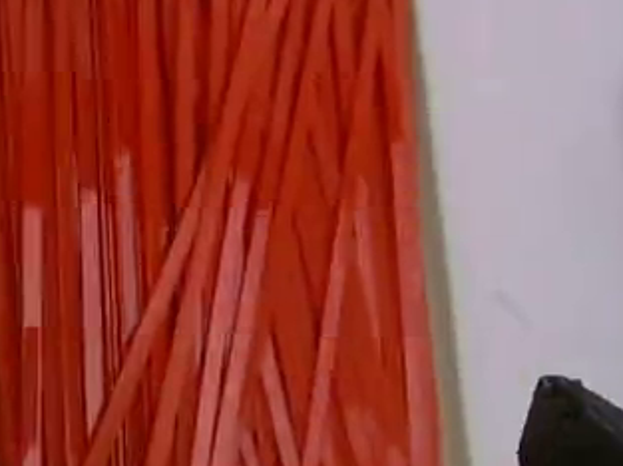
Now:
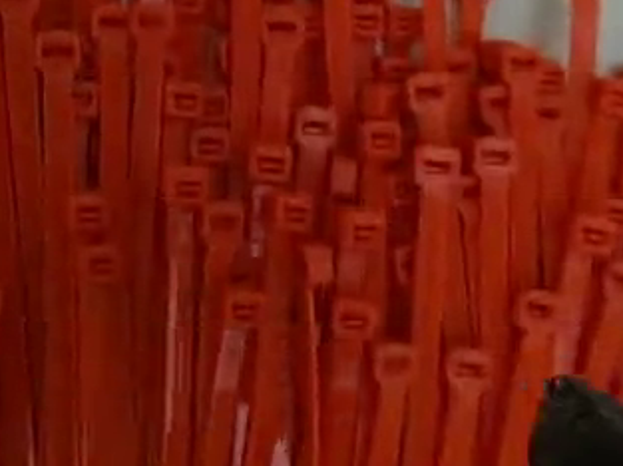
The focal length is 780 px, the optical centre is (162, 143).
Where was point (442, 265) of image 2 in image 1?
out of view
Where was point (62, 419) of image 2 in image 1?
out of view
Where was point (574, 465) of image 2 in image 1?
on the gripper
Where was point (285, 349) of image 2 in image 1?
out of view
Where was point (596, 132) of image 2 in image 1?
out of view
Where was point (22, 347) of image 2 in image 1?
out of view
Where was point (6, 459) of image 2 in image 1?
out of view
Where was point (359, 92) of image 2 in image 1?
out of view
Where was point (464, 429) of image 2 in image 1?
out of view
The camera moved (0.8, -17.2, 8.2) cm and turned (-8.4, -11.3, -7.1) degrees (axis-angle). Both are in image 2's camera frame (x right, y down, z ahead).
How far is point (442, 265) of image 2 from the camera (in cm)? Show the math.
In image 1: out of view, so can't triangulate
Estimated depth ≈ 16.7 cm
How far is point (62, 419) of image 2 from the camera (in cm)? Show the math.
In image 1: out of view, so can't triangulate
Estimated depth ≈ 16.2 cm
